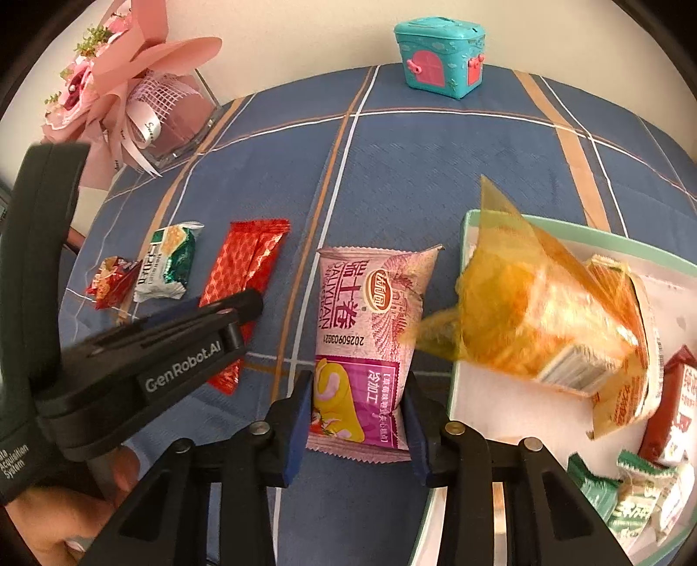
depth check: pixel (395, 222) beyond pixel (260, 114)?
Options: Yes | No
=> No
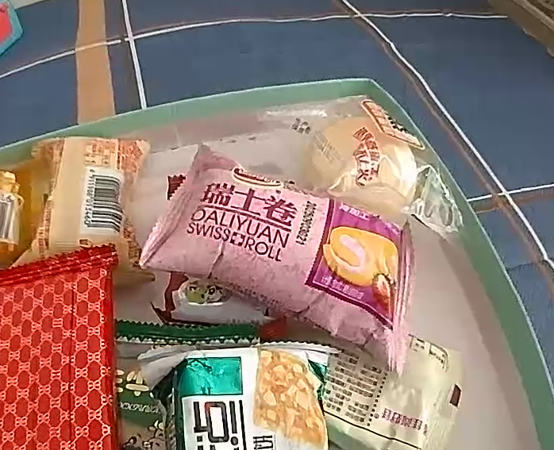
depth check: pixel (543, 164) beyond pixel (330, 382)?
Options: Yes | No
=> Yes
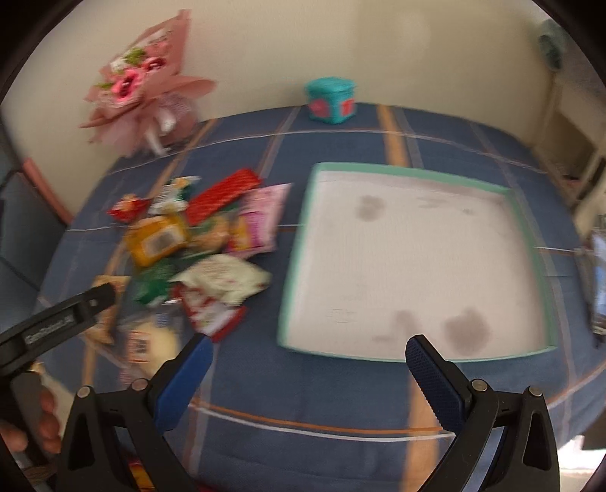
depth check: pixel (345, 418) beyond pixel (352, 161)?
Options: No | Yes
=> No
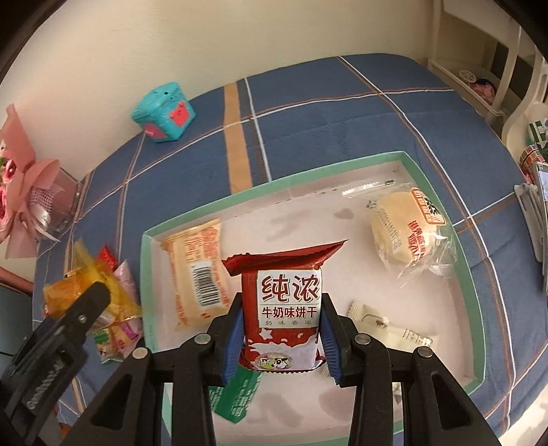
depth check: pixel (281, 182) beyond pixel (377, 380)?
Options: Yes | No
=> Yes
